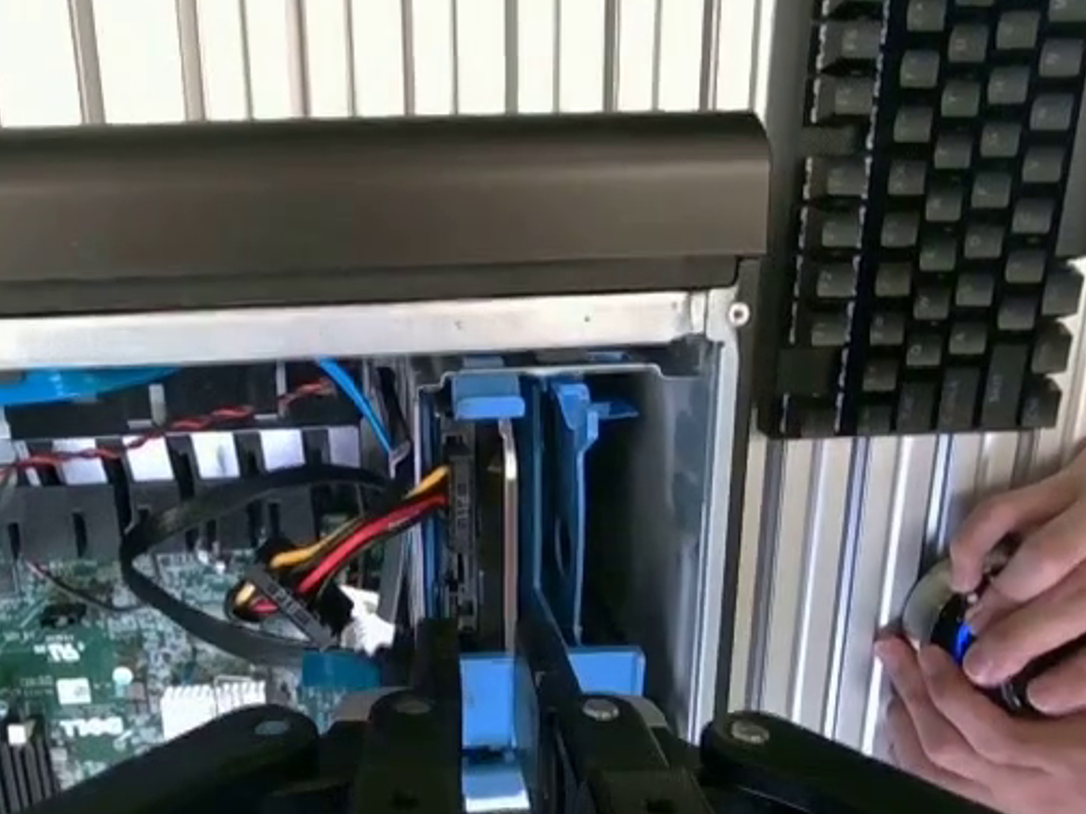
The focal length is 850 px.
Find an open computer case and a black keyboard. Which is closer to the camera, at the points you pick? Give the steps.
Open computer case: pixel (249, 210), depth ≈ 17.2 cm
Black keyboard: pixel (944, 165), depth ≈ 31.9 cm
Comparison: 17.2 < 31.9
Answer: open computer case
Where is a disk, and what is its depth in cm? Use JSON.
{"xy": [489, 530], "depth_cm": 21.5}
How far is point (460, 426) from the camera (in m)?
0.208
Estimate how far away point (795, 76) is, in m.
0.331
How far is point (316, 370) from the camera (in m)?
0.250
